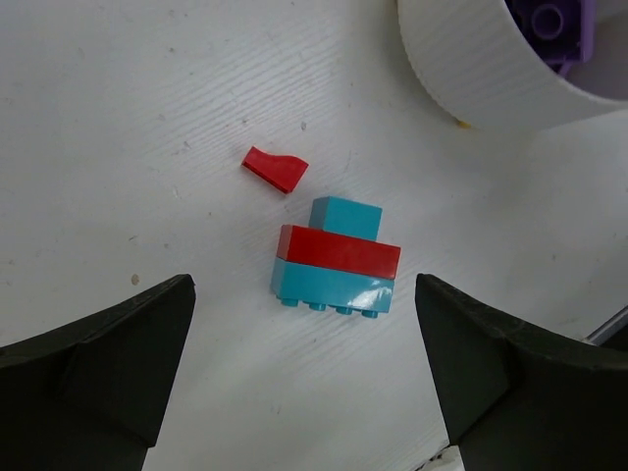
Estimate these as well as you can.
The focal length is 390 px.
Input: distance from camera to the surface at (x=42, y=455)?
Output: ~7.2 cm
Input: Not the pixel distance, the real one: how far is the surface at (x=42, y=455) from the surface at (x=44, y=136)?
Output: ~17.7 cm
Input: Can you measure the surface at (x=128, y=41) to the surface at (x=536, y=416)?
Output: ~23.7 cm
